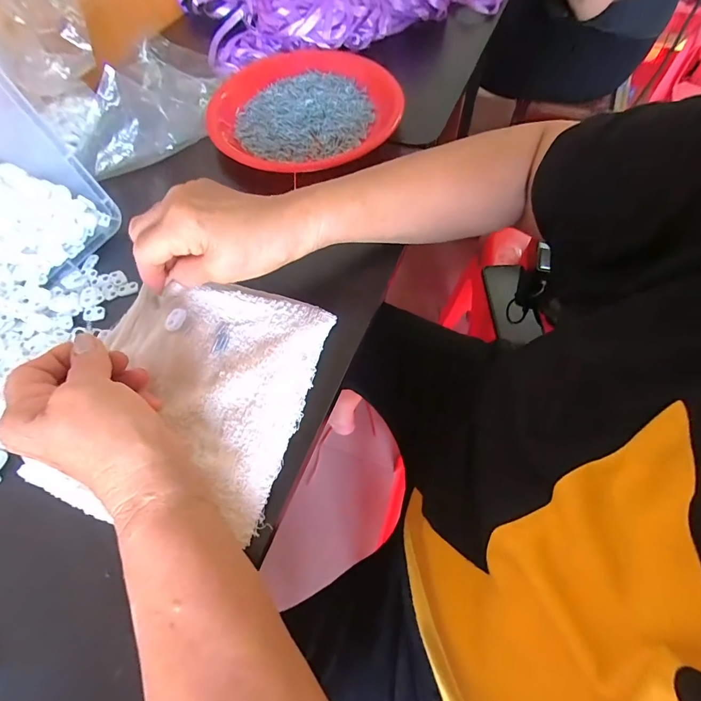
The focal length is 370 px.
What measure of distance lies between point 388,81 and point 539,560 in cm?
52.3

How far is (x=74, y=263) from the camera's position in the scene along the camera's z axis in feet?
1.181

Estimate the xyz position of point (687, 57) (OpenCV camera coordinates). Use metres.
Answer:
(0.953, -0.828, 1.055)

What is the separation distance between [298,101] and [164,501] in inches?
18.11

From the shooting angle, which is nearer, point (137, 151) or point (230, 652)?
point (230, 652)

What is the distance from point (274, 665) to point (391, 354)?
393mm

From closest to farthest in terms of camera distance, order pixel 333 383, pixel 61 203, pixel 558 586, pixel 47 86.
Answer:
pixel 558 586 → pixel 333 383 → pixel 61 203 → pixel 47 86

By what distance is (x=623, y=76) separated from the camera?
0.964 metres

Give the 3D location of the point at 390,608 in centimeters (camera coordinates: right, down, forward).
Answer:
(4.9, 32.1, 46.4)

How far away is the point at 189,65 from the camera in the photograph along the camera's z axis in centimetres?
48.5

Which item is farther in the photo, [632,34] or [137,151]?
[632,34]

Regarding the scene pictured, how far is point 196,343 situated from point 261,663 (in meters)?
0.218

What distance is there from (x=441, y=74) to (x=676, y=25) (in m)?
1.136

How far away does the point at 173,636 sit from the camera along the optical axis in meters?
0.180

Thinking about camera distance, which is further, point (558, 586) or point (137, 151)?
point (137, 151)

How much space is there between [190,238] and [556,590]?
11.21 inches

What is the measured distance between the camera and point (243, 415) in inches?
10.70

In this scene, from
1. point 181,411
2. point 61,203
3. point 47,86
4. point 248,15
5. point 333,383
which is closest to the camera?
point 181,411

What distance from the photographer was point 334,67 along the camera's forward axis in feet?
1.597

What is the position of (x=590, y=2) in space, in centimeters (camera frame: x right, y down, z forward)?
(48.3, -69.9, 75.0)

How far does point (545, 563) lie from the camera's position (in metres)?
0.183

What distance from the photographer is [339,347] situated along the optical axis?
0.316 meters

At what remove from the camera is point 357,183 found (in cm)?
29.7
